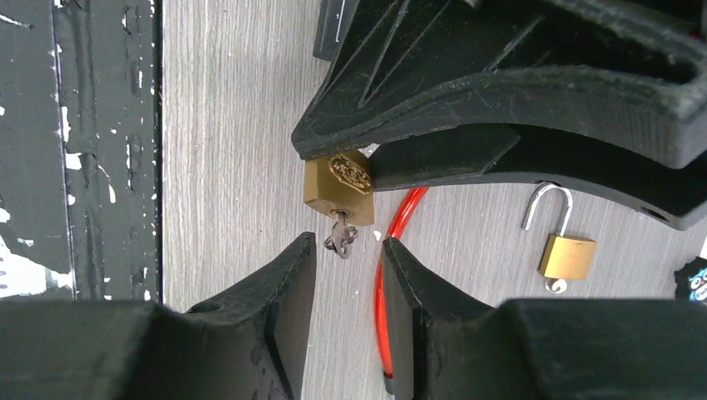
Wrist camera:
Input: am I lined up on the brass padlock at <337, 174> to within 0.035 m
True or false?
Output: True
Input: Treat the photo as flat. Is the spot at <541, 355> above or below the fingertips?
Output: Below
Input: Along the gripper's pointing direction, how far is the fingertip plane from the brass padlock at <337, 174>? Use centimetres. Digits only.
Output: 1.7
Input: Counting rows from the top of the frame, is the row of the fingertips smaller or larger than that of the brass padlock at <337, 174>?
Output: Larger
